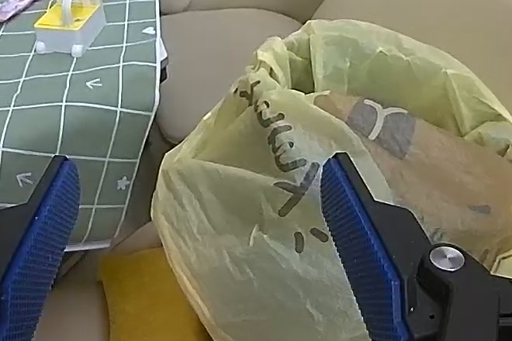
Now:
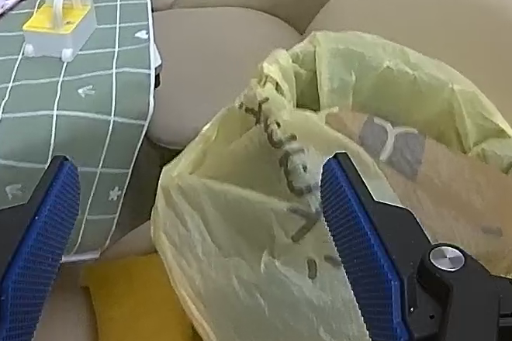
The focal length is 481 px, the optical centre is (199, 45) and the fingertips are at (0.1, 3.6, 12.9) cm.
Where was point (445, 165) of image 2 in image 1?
[437, 146]
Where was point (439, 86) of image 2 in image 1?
[433, 71]
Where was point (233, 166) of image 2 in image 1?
[228, 148]
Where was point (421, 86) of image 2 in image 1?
[415, 71]
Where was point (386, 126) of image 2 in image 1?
[376, 107]
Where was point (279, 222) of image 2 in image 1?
[267, 197]
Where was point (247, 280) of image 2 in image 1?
[237, 255]
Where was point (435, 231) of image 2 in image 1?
[425, 213]
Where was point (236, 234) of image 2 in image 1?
[229, 212]
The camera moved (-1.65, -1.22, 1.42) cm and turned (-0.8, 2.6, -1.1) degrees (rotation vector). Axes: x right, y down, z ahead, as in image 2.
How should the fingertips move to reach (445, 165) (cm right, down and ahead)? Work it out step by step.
Same point in image 1: (437, 146)
Lens distortion: too large to triangulate
Estimated depth ~ 24.7 cm
Right of the camera ~ 14.3 cm
Down from the camera ~ 7.0 cm
Offset = (right, down, depth) - fingertips = (14.3, 7.0, 24.7) - (0.1, 3.6, 12.9) = (14.2, 3.4, 11.8) cm
Between the fingers? no
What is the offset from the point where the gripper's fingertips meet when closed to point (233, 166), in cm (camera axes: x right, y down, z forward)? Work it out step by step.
Same point in image 1: (228, 148)
Lens distortion: small
With the camera's turn undone = (228, 148) rotated by (0.8, -2.6, 1.1) degrees = (204, 141)
Parallax in x = 204 - 233 = -29 px
Pixels from centre = 204 - 199 = 5 px
Depth = (focal length * move right - pixels from centre * move ahead) / parallax = (481 * (-1.65) - 5 * 1.42) / (-29) = (-793.65 - 7.1) / (-29) = -800.75 / (-29) = 27.6 cm
Right of the camera ~ 2.0 cm
Down from the camera ~ 7.1 cm
Offset = (right, down, depth) - fingertips = (2.0, 7.1, 27.6) - (0.1, 3.6, 12.9) = (1.9, 3.5, 14.7) cm
Between the fingers? no
